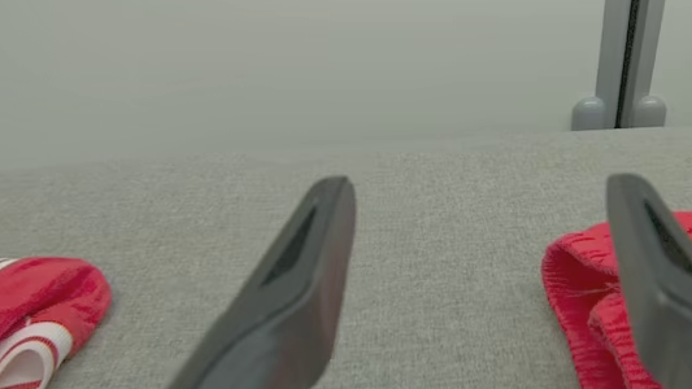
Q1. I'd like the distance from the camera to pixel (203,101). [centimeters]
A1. Around 76.8cm.

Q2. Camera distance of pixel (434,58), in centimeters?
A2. Around 70.7cm.

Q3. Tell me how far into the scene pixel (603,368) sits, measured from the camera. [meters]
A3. Around 0.215m.

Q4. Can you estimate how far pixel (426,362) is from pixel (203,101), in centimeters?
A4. Around 58.1cm.

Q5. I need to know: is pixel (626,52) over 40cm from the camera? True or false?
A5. True.

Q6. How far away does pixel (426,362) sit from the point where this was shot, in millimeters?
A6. Around 244mm.

